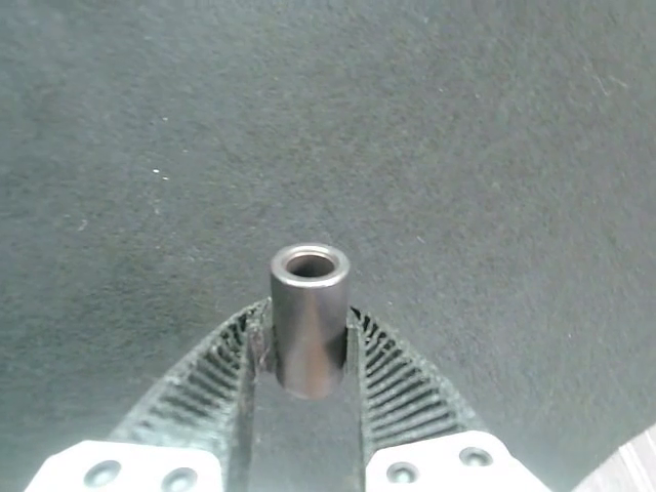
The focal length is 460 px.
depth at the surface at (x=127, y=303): 0.15 m
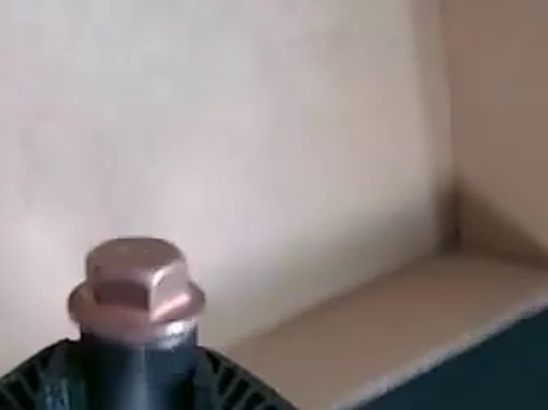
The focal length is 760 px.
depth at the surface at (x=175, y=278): 0.12 m
